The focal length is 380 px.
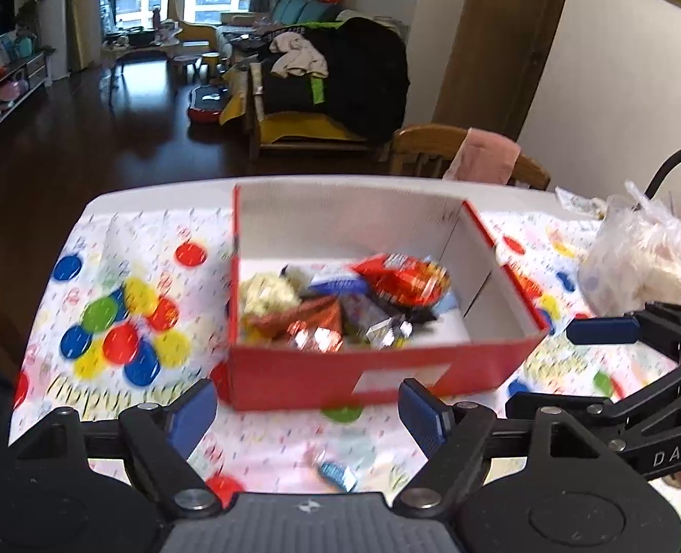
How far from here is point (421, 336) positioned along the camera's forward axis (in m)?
0.424

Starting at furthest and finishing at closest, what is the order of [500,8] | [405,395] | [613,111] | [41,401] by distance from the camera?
[500,8], [613,111], [41,401], [405,395]

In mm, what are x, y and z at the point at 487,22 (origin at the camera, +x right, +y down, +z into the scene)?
(934, -1563, 1866)

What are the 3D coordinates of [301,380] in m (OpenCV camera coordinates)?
(-0.029, 0.079, 0.287)

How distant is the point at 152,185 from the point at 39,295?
33.94 inches

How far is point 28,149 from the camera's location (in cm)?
191.9

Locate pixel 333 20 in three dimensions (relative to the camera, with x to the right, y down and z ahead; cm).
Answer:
(-1.4, -191.6, 241.6)

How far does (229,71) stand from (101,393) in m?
2.427

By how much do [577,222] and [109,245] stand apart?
880 mm

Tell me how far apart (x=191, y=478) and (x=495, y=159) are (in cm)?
100.6

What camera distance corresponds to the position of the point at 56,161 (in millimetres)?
1863

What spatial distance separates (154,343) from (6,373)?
315mm

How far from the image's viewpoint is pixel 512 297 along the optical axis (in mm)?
365

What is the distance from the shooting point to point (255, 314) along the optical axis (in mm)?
347

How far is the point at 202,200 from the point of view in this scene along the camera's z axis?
535mm

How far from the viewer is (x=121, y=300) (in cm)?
37.6

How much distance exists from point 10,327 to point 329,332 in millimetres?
502

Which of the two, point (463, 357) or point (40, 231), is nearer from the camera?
point (463, 357)

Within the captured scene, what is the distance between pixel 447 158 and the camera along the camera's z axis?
3.082ft

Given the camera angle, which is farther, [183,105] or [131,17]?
[131,17]

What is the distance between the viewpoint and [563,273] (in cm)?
57.9

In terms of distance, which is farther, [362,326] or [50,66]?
[50,66]

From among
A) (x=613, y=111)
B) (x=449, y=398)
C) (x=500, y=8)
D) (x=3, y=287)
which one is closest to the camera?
(x=449, y=398)
